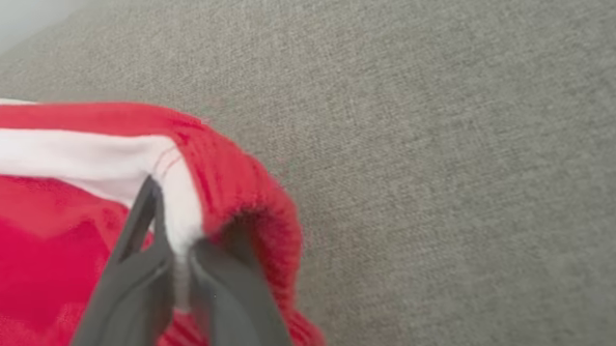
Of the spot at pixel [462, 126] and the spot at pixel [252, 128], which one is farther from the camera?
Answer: spot at pixel [252, 128]
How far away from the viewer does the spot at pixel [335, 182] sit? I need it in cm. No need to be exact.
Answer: 14
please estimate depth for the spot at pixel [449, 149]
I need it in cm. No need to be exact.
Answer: 14
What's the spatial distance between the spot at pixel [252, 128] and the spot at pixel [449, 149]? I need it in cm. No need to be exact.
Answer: 6
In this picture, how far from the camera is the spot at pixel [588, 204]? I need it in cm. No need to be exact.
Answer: 12
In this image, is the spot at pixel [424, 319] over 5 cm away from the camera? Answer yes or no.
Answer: Yes
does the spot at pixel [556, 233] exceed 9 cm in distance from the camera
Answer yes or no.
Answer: Yes
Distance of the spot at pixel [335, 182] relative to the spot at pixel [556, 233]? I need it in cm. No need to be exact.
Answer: 5
